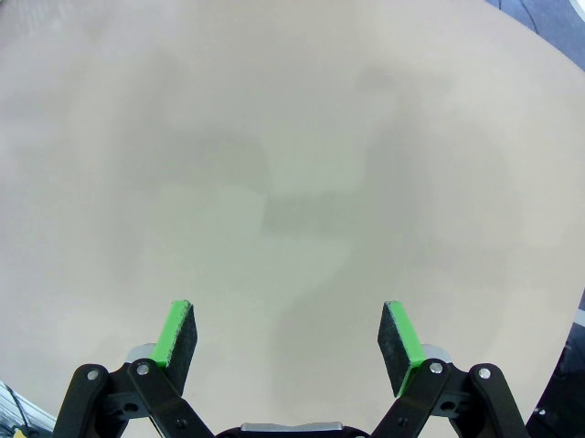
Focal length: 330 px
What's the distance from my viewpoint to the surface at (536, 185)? The camera is 0.267 metres from the surface at (536, 185).
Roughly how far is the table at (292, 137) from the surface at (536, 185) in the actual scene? Approximately 0.248 metres.
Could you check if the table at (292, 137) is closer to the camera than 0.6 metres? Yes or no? yes
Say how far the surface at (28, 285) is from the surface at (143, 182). Somewhere around 0.174 metres.
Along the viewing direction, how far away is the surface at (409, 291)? Depth: 0.267 metres.
